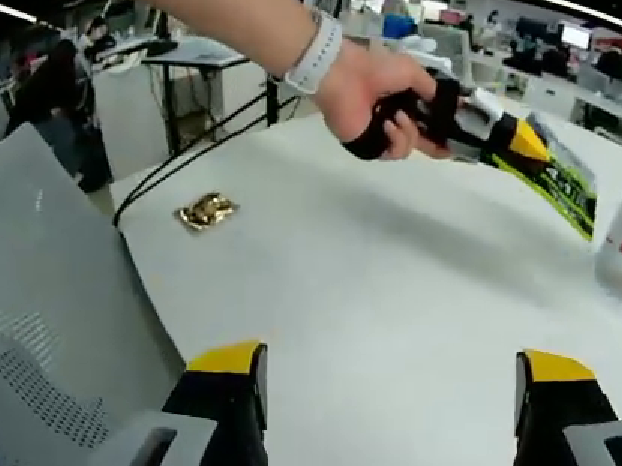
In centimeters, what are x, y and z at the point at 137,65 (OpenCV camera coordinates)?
(-96.3, -81.0, 130.4)

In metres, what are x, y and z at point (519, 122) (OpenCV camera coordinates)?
(0.179, -0.097, 0.222)

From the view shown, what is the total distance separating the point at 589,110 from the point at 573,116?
28.8cm

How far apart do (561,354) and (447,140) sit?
212 mm

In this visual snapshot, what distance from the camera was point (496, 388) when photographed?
0.566ft

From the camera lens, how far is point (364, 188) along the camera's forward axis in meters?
0.379

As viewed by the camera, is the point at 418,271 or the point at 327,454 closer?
the point at 327,454

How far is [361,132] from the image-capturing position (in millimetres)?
248

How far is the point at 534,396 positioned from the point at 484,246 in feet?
0.843

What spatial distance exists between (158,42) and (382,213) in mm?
701

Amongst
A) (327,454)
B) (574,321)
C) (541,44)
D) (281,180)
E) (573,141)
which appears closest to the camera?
(327,454)

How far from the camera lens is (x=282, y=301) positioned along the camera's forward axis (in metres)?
0.248

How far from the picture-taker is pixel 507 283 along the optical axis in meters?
0.247

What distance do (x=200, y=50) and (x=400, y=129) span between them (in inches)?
22.45

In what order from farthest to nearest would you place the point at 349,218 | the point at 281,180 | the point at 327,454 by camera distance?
the point at 281,180
the point at 349,218
the point at 327,454

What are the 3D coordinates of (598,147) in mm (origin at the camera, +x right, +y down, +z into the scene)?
(773, -227, 577)

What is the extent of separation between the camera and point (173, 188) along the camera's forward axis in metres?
0.383

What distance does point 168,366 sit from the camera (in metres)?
0.202

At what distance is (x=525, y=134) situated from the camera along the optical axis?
0.721ft

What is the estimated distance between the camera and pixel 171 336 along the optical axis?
0.718ft

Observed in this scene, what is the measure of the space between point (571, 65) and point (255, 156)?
5.044 metres

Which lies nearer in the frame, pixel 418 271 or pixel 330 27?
pixel 330 27

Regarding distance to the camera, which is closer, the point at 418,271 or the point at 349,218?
the point at 418,271
